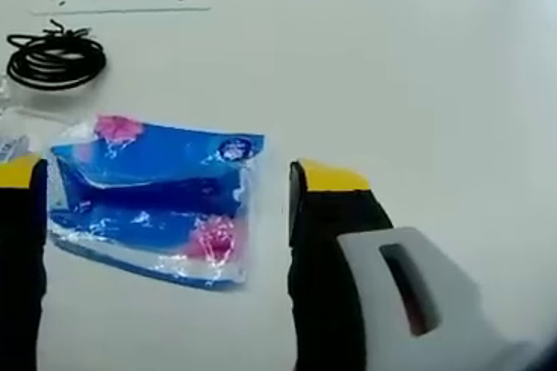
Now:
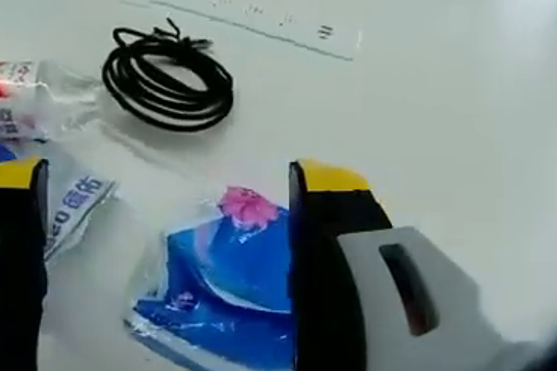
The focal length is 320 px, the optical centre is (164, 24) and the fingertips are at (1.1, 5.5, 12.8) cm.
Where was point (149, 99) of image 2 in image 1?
[40, 75]
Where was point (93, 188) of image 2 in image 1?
[11, 146]
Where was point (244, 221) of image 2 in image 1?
[115, 139]
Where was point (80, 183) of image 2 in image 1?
[5, 147]
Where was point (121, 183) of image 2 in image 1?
[31, 139]
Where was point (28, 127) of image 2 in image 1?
out of view
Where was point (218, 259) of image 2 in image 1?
[102, 170]
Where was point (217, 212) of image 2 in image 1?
[94, 136]
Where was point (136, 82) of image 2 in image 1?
[30, 67]
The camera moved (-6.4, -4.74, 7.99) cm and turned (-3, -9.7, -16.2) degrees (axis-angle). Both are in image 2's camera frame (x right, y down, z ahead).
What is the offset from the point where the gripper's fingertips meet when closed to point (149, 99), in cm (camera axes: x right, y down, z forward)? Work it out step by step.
In image 1: (40, 75)
Lens distortion: small
Corrected for the turn = (40, 75) rotated by (3, 9.7, 16.2) degrees = (92, 29)
Shift in y = 29 − 99 = -70 px
Pixels from centre = 29 − 24 = 5 px
Depth = (focal length × move down − pixels from centre × move ahead) / shift = (320 × (-4.74) − 5 × 7.99) / (-70) = (-1516.8 − 39.95) / (-70) = -1556.75 / (-70) = 22.2 cm
Right of the camera ≈ -1.0 cm
Down from the camera ≈ 5.4 cm
From the fingertips = (right, down, depth) − fingertips = (-1.0, 5.4, 22.2) − (1.1, 5.5, 12.8) = (-2.1, -0.1, 9.4) cm
Between the fingers? no
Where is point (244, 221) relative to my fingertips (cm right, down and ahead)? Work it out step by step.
In image 1: (115, 139)
Lens distortion: too large to triangulate
Depth ≈ 15.7 cm
Right of the camera ≈ 4.7 cm
Down from the camera ≈ 11.5 cm
From the fingertips = (right, down, depth) − fingertips = (4.7, 11.5, 15.7) − (1.1, 5.5, 12.8) = (3.6, 6.0, 2.9) cm
Between the fingers? no
